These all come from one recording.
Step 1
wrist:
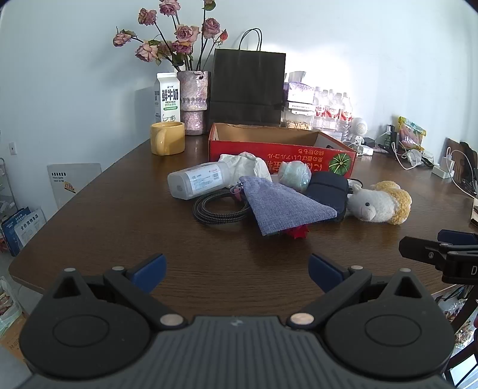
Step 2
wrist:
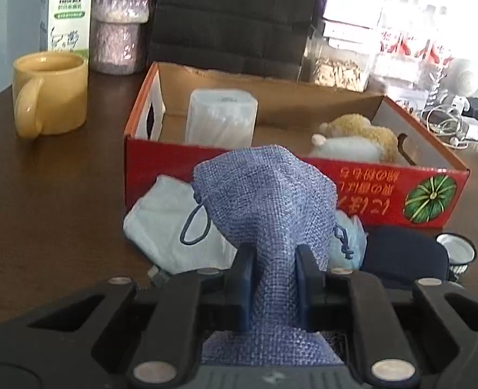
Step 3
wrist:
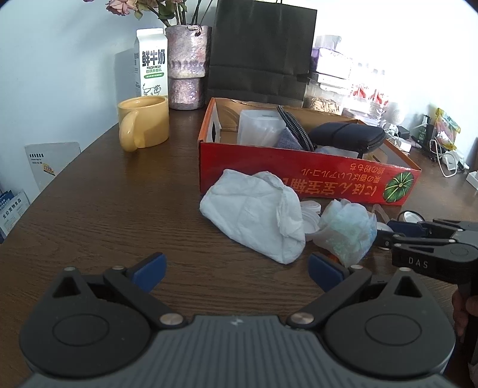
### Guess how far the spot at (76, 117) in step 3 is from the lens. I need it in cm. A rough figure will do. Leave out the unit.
66

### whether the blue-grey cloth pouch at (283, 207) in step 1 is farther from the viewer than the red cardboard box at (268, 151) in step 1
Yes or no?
No.

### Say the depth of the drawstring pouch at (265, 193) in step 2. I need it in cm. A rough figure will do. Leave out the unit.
15

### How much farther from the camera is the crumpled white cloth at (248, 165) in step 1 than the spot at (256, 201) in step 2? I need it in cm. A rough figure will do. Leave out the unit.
26

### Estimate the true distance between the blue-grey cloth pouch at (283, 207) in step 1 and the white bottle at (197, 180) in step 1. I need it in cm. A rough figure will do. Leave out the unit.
13

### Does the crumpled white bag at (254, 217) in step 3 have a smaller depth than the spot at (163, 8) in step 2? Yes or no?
Yes.

